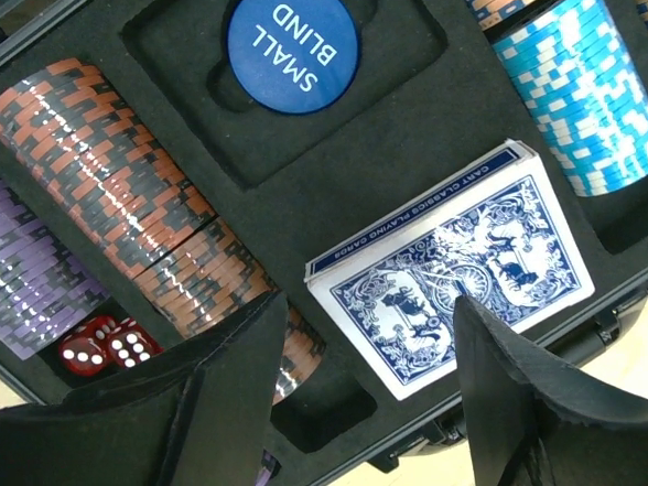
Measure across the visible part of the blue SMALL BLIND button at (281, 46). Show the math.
True span ~ 4.8 cm
Edge pixels: (228, 46), (358, 46)
Span in pixels = 358 - 228 = 130 px
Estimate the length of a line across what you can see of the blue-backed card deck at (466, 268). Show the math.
True span ~ 9.0 cm
Edge pixels: (351, 340), (561, 211)
Span in pixels = sqrt((561 - 351)**2 + (340 - 211)**2) = 246 px
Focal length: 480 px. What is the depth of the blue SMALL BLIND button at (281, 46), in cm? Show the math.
Depth = focal length * true span / span in pixels = 480 * 4.8 / 130 = 17.7 cm
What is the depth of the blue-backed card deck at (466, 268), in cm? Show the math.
Depth = focal length * true span / span in pixels = 480 * 9.0 / 246 = 17.6 cm
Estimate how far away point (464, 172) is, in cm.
17.2
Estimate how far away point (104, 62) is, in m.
0.157
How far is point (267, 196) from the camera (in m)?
0.174
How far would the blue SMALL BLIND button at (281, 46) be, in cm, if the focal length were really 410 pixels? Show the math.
Depth = focal length * true span / span in pixels = 410 * 4.8 / 130 = 15.1 cm
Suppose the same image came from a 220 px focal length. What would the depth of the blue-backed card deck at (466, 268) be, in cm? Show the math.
Depth = focal length * true span / span in pixels = 220 * 9.0 / 246 = 8.0 cm
